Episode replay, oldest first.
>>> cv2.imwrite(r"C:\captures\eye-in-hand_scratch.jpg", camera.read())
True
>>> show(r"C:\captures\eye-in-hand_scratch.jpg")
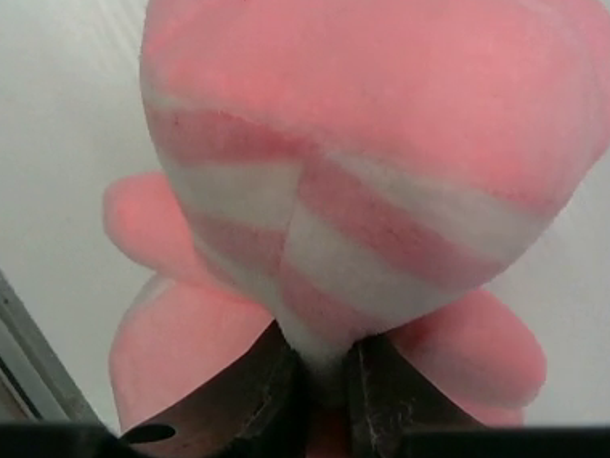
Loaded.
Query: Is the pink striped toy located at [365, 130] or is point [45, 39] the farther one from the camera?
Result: point [45, 39]
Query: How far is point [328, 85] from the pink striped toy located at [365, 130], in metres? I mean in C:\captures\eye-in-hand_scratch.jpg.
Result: ~0.009 m
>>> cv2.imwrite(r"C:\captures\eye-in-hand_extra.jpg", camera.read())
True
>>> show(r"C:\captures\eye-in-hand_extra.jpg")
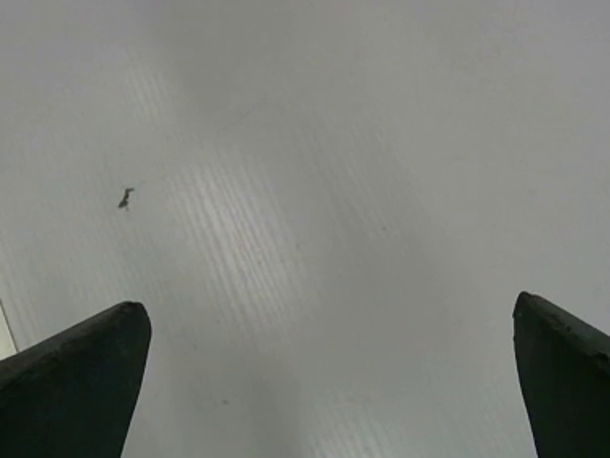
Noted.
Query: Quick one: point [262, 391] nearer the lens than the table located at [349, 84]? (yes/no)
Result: yes
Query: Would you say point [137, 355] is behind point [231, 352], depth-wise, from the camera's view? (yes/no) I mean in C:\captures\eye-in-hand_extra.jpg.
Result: no
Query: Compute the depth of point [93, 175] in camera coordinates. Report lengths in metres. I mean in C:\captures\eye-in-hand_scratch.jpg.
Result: ~0.247 m
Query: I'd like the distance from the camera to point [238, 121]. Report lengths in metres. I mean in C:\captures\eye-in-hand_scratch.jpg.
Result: ~0.102 m
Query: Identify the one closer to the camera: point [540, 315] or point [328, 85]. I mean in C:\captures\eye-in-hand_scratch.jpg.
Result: point [328, 85]
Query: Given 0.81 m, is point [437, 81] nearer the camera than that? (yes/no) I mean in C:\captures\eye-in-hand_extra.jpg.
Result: yes
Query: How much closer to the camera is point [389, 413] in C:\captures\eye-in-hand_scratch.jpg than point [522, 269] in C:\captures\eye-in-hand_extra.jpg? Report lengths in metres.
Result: 0.266 m
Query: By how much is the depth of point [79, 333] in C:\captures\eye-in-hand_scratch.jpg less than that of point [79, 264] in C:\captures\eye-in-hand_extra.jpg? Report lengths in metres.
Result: 0.054 m
